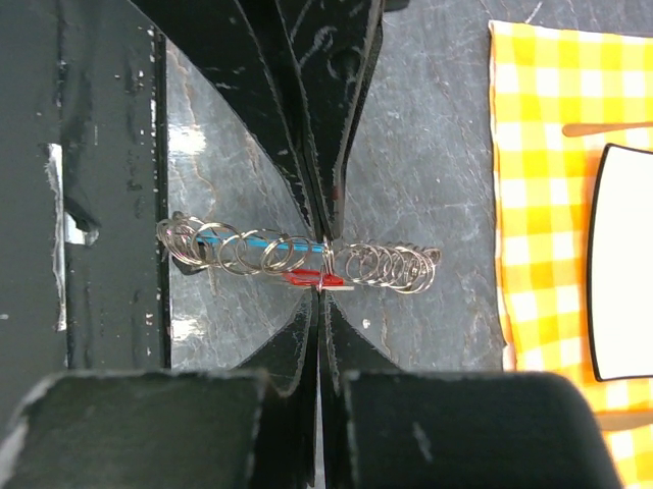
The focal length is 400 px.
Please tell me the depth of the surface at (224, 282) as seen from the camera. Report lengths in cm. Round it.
30 centimetres
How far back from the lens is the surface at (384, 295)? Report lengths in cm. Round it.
33 centimetres
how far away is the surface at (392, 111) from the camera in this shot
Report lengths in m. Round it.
0.33 metres
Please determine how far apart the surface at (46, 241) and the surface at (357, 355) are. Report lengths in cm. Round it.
26 centimetres
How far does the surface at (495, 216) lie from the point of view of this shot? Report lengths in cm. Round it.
35 centimetres
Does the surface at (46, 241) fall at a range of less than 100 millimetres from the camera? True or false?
false
